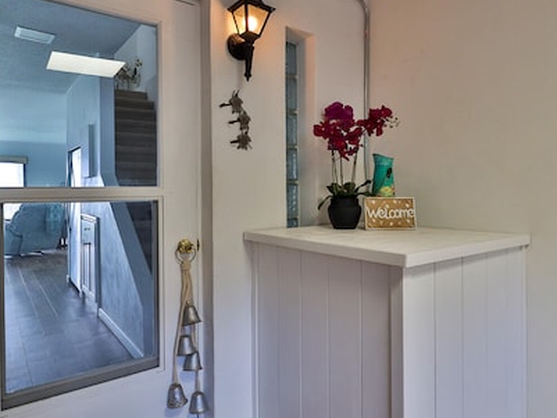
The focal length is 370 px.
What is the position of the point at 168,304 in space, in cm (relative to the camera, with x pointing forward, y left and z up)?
(166, 47, -42)

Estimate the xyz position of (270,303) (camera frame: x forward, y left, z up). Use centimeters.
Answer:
(163, 3, -41)

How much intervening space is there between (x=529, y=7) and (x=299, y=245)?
1355mm

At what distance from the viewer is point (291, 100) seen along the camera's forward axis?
204cm

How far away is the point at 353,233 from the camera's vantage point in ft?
4.98

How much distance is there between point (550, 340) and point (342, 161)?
1257mm

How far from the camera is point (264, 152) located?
1.77m

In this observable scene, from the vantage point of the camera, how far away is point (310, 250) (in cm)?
134

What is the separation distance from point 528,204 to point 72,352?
1940 mm

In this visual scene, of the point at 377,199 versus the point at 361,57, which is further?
the point at 361,57

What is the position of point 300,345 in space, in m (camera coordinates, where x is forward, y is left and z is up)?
(1.45, -0.09, -0.53)

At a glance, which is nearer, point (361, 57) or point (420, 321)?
point (420, 321)

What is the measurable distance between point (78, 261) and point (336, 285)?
106 cm

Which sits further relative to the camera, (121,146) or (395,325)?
(121,146)

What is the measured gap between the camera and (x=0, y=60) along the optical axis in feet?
4.39

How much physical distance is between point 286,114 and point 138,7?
2.79 feet

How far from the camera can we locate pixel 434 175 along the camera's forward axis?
1804 mm

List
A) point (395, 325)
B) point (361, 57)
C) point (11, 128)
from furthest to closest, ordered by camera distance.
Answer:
point (361, 57) > point (11, 128) > point (395, 325)

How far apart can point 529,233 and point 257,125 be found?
127 cm

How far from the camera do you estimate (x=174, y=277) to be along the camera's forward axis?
1.67 metres

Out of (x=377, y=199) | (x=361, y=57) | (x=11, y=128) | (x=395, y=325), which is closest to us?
(x=395, y=325)

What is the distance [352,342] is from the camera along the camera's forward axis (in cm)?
123

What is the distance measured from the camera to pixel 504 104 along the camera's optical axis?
59.7 inches
